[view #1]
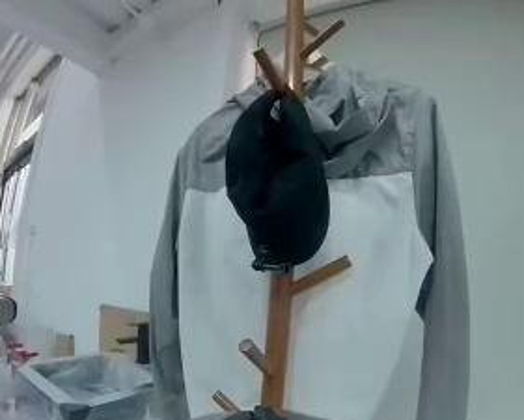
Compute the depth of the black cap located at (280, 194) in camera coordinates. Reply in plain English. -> The estimated depth of the black cap located at (280, 194) from the camera is 31 centimetres.
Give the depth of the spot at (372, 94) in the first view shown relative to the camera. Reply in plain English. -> The camera sees the spot at (372, 94) in the first view shown at a depth of 38 centimetres.
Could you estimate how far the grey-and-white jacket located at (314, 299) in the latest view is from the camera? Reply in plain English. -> Looking through the camera, the grey-and-white jacket located at (314, 299) in the latest view is about 35 centimetres away.
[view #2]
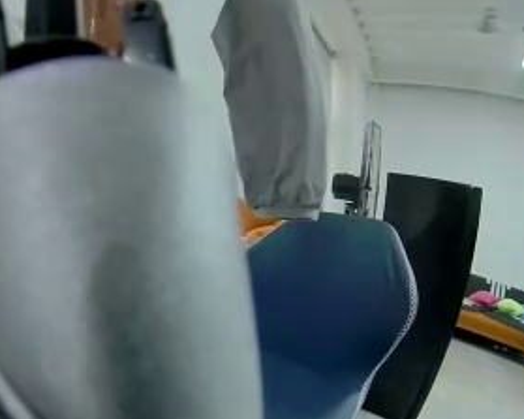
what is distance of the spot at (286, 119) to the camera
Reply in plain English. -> Seen from the camera, the spot at (286, 119) lies at a depth of 32 centimetres.
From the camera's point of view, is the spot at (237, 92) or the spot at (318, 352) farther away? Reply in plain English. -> From the camera's viewpoint, the farther of the spot at (318, 352) and the spot at (237, 92) is the spot at (318, 352).
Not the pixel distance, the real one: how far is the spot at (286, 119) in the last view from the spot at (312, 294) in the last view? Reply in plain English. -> In the real scene, the spot at (286, 119) in the last view and the spot at (312, 294) in the last view are separated by 53 centimetres, point to point.
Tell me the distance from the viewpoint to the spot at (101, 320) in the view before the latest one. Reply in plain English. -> The distance between the lens and the spot at (101, 320) in the view before the latest one is 124 centimetres.
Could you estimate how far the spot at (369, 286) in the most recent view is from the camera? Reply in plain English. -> The camera is separated from the spot at (369, 286) in the most recent view by 69 centimetres.
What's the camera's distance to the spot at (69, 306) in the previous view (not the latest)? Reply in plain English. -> Along the camera's viewing axis, the spot at (69, 306) in the previous view (not the latest) is 146 centimetres out.
